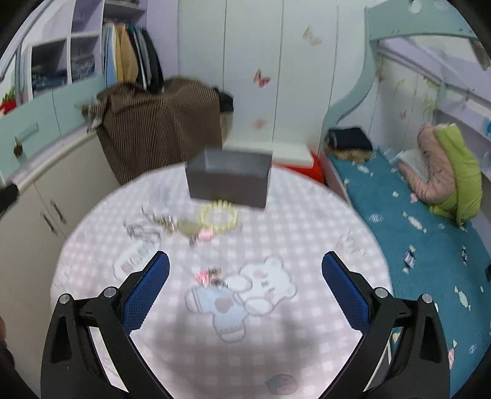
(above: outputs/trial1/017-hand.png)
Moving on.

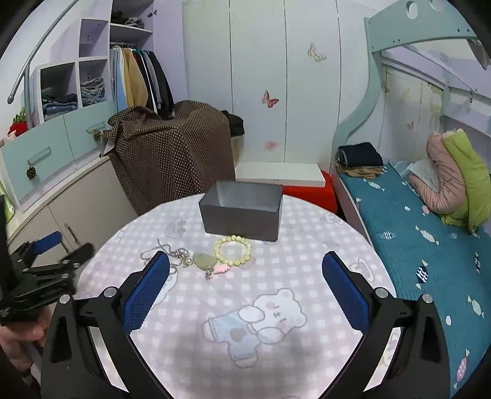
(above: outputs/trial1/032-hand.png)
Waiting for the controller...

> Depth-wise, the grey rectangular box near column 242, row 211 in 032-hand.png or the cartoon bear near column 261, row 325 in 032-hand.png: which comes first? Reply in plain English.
Of the grey rectangular box near column 242, row 211 in 032-hand.png and the cartoon bear near column 261, row 325 in 032-hand.png, nearest the camera position is the cartoon bear.
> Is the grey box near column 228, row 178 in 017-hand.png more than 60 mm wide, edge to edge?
yes
